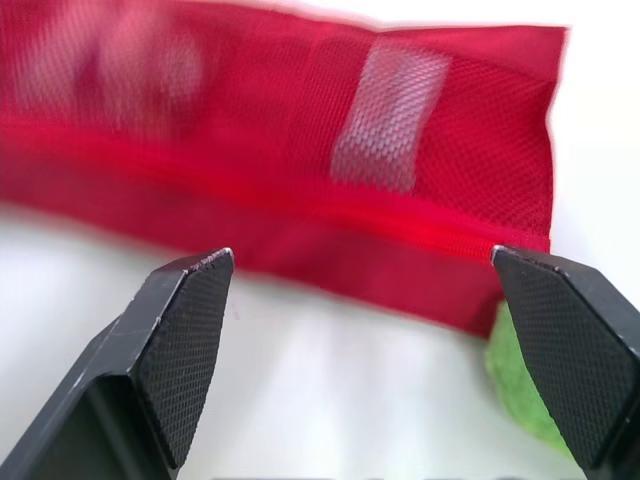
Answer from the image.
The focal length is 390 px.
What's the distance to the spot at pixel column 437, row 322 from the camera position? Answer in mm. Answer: Approximately 180 millimetres.
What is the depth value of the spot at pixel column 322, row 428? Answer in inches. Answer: That's 6.3 inches.
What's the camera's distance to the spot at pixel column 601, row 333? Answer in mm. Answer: It's 63 millimetres away.
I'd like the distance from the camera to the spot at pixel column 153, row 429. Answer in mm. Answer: The spot at pixel column 153, row 429 sits about 60 millimetres away.
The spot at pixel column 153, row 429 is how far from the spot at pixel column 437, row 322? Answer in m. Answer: Around 0.144 metres, point to point.
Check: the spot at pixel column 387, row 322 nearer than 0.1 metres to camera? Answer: no
